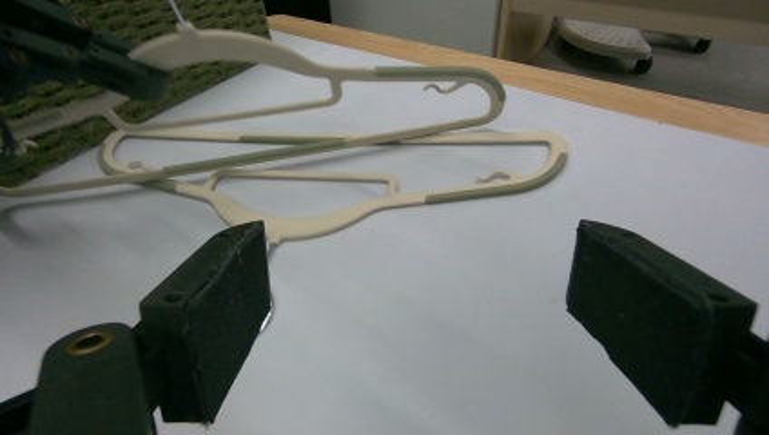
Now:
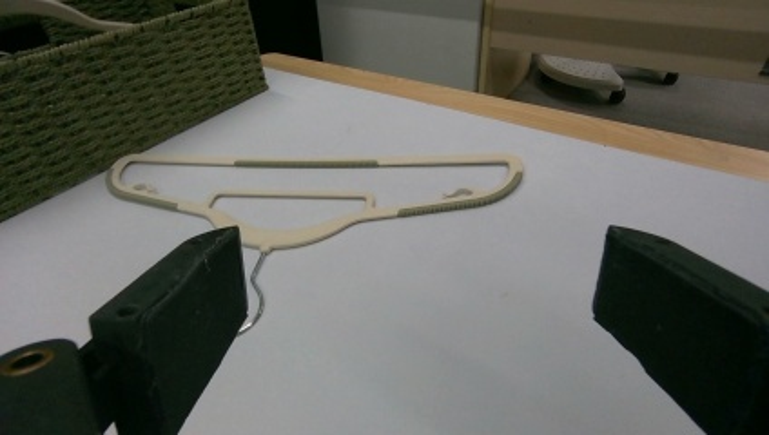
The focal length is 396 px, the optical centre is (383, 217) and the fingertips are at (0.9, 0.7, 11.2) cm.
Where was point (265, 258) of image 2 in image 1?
[275, 250]
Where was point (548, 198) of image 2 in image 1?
[597, 183]
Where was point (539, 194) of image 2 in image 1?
[586, 179]
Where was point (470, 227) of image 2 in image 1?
[509, 217]
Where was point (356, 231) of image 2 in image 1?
[377, 219]
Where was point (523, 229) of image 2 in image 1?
[570, 220]
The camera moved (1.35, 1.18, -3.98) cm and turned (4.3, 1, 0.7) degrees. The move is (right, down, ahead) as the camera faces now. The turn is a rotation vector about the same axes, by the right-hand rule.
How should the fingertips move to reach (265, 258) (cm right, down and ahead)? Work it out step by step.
Same point in image 1: (275, 250)
Lens distortion: small
With the camera's turn undone = (275, 250) rotated by (-4.3, -1, -0.7) degrees = (267, 282)
Shift in y = 282 - 258 = 24 px
Pixels from centre = 282 - 217 = 65 px
Depth = (focal length * move down - pixels from centre * move ahead) / shift = (396 * 1.18 - 65 * (-3.98)) / 24 = (467.28 - (-258.7)) / 24 = 725.98 / 24 = 30.2 cm
Right of the camera = (x - centre x) * depth / focal length = (265 - 383) * 30.2 / 396 = -9.0 cm
Down from the camera = (y - centre y) * depth / focal length = (258 - 217) * 30.2 / 396 = 3.1 cm
Offset = (right, down, depth) - fingertips = (-9.0, 3.1, 30.2) - (0.9, 0.7, 11.2) = (-9.9, 2.4, 19.0) cm
Between the fingers? no
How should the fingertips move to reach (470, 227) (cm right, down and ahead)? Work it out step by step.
Same point in image 1: (509, 217)
Lens distortion: small
With the camera's turn undone = (509, 217) rotated by (-4.3, -1, -0.7) degrees = (502, 245)
Shift in x = 502 - 470 = 32 px
Pixels from centre = 502 - 383 = 119 px
Depth = (focal length * move right - pixels from centre * move ahead) / shift = (396 * 1.35 - 119 * (-3.98)) / 32 = (534.6 - (-473.62)) / 32 = 1008.22 / 32 = 31.5 cm
Right of the camera = (x - centre x) * depth / focal length = (470 - 383) * 31.5 / 396 = 6.9 cm
Down from the camera = (y - centre y) * depth / focal length = (227 - 217) * 31.5 / 396 = 0.8 cm
Offset = (right, down, depth) - fingertips = (6.9, 0.8, 31.5) - (0.9, 0.7, 11.2) = (6.0, 0.1, 20.3) cm
Between the fingers? no
